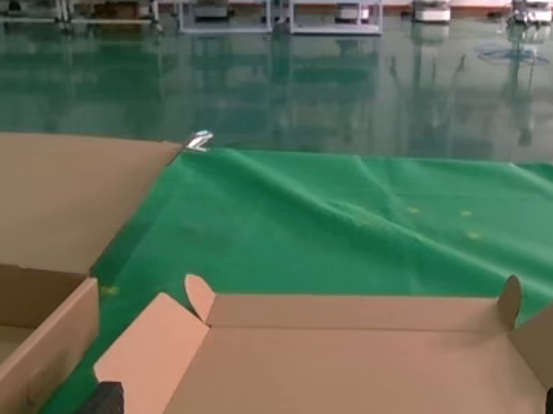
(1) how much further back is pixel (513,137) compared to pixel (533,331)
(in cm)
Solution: 230.7
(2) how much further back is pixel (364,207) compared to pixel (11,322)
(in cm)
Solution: 17.7
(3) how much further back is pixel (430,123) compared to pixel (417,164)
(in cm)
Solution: 213.4
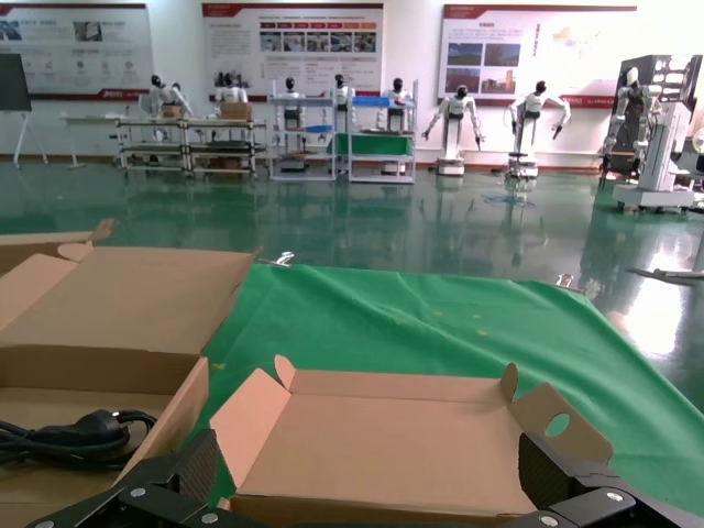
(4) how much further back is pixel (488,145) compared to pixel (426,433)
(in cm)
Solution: 455.7
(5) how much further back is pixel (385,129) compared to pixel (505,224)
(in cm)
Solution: 101.8
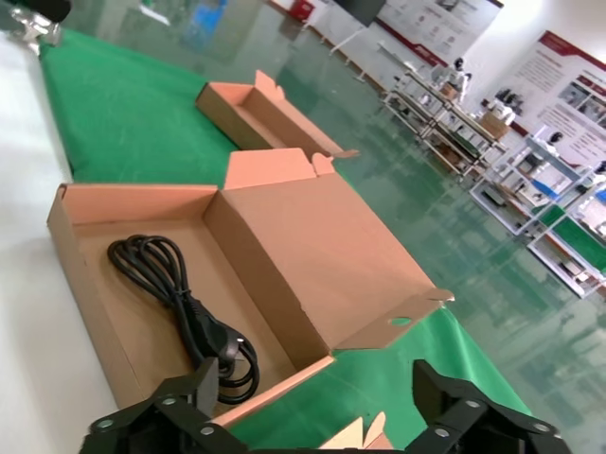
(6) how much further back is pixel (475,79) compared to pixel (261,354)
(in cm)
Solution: 480.0
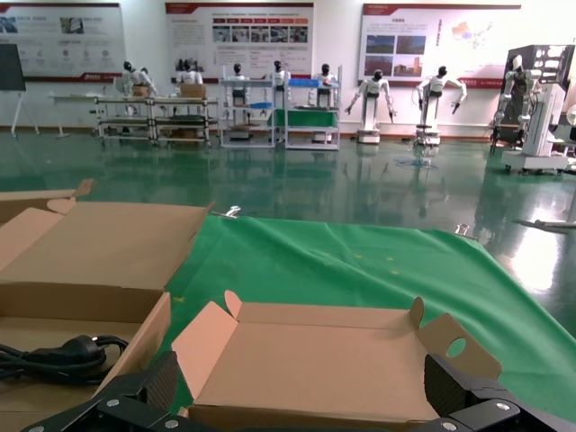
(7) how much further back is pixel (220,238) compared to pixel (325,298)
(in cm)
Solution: 19.0
